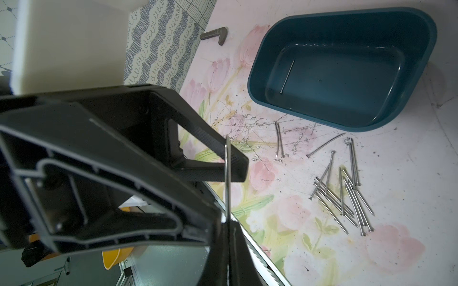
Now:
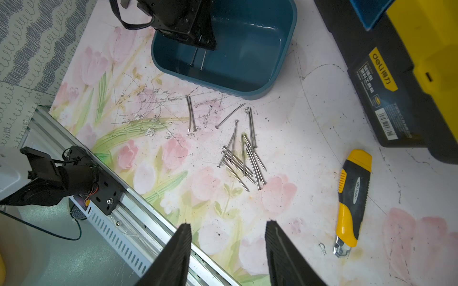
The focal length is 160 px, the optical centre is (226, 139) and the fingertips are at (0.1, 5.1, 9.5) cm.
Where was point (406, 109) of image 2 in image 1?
out of view
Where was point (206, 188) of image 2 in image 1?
[294, 218]
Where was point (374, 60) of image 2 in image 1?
out of view
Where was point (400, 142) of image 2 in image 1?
out of view
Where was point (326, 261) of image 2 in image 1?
out of view
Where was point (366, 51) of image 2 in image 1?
out of view
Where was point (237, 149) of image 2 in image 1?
[333, 183]
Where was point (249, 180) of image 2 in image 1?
[348, 221]
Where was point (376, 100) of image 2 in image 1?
out of view
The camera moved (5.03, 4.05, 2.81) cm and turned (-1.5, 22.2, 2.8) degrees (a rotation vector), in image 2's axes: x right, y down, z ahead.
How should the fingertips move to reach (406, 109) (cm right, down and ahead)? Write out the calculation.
Same point in image 1: out of view, so can't triangulate
Estimated depth ≈ 18.0 cm
Right of the camera ≈ 20.2 cm
Down from the camera ≈ -3.1 cm
From the fingertips = (right, down, depth) − fingertips = (20.2, -3.1, 18.0) − (0.1, 5.1, 9.5) = (20.1, -8.2, 8.5) cm
Would closing now pinch that exact spot? no
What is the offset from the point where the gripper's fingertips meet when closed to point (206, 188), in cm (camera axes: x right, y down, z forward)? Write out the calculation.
Same point in image 1: (294, 218)
Lens distortion: small
With the camera's turn undone = (294, 218) rotated by (1.5, -22.2, -2.8) degrees = (231, 205)
Parallax in x = 231 − 206 = 25 px
Pixels from centre = 231 − 226 = 5 px
Depth = (focal length × move right − pixels from centre × move ahead) ÷ parallax = (160 × 5.03 − 5 × 2.81) ÷ 25 = (804.8 − 14.05) ÷ 25 = 790.75 ÷ 25 = 31.6 cm
Right of the camera ≈ -3.9 cm
Down from the camera ≈ 9.0 cm
From the fingertips = (right, down, depth) − fingertips = (-3.9, 9.0, 31.6) − (0.1, 5.1, 9.5) = (-4.0, 3.9, 22.1) cm
Would closing now pinch that exact spot? no
